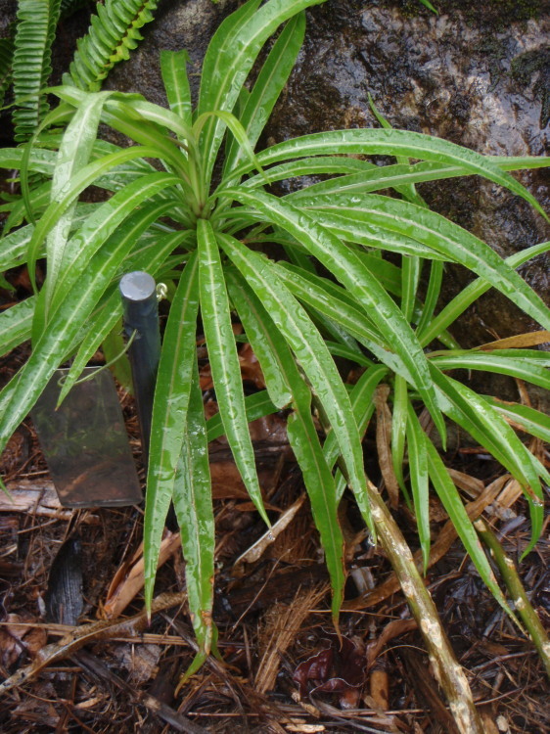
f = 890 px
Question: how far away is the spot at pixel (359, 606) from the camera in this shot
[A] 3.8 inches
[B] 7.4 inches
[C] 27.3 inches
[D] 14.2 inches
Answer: [C] 27.3 inches

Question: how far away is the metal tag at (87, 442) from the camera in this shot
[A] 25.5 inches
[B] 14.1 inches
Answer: [A] 25.5 inches

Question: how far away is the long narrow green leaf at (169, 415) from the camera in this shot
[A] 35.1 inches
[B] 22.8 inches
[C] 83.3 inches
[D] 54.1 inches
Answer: [B] 22.8 inches

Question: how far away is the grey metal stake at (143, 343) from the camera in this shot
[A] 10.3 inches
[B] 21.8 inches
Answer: [B] 21.8 inches

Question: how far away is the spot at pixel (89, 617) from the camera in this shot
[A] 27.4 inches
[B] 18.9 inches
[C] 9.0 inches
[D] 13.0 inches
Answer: [A] 27.4 inches

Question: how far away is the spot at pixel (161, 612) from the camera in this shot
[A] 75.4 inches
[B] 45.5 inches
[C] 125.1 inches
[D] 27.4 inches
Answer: [D] 27.4 inches

